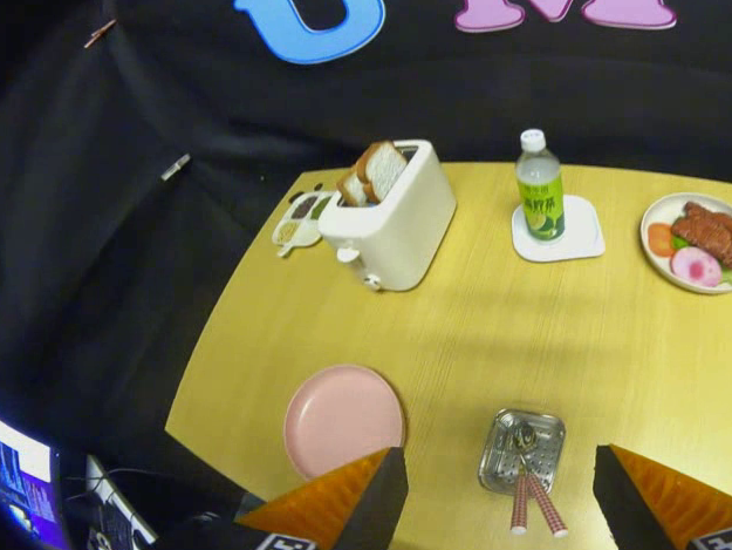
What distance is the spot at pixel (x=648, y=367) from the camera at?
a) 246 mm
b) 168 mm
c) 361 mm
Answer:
c)
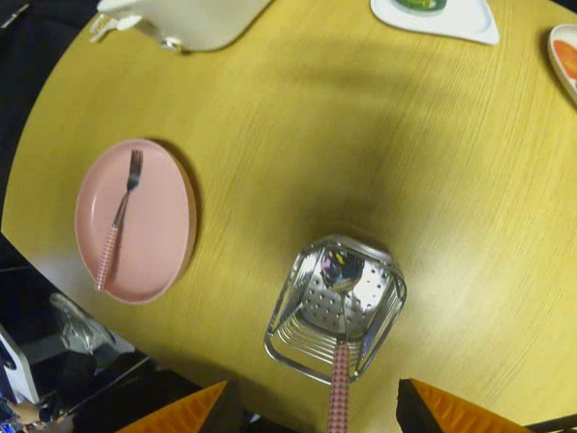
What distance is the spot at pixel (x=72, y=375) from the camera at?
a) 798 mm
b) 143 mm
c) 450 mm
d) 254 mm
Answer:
a)
